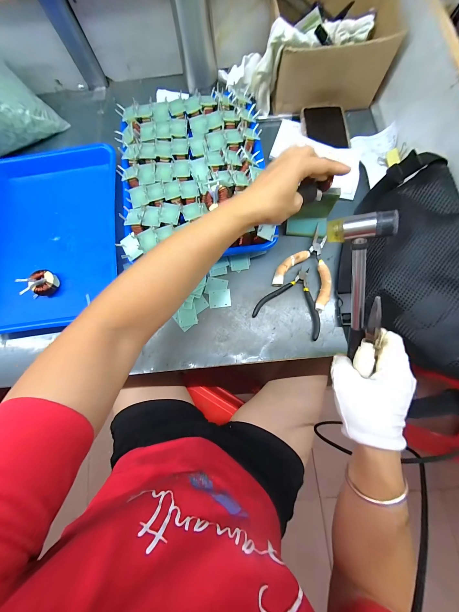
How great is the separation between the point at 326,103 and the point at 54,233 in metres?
0.556

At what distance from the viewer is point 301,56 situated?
13.40 inches

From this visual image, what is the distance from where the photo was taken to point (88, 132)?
464mm

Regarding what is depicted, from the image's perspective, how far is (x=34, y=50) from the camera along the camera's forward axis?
409mm

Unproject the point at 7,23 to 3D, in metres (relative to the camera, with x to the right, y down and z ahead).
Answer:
(-0.374, -0.477, 0.369)

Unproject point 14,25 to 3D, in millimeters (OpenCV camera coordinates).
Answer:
(-368, -480, 374)

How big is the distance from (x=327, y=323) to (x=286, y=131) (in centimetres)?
37.1

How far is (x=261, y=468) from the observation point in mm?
468

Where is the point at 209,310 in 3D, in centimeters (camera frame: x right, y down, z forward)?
(-3.2, 0.7, 35.5)

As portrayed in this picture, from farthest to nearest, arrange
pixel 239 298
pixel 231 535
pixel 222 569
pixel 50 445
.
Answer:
pixel 239 298, pixel 231 535, pixel 222 569, pixel 50 445

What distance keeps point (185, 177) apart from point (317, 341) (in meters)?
0.342

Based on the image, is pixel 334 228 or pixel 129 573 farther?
pixel 334 228

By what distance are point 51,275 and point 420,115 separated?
64.2 centimetres

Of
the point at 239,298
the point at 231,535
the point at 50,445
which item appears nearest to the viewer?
the point at 50,445

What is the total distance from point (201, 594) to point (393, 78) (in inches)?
28.79

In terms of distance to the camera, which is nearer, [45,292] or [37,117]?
[45,292]

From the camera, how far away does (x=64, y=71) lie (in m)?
0.451

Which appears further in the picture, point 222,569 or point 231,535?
point 231,535

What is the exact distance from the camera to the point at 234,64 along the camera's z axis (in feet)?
1.469

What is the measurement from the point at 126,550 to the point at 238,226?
0.982 feet

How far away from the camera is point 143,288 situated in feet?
0.682

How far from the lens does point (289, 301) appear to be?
350 mm

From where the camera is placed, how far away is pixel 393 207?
33.2 centimetres
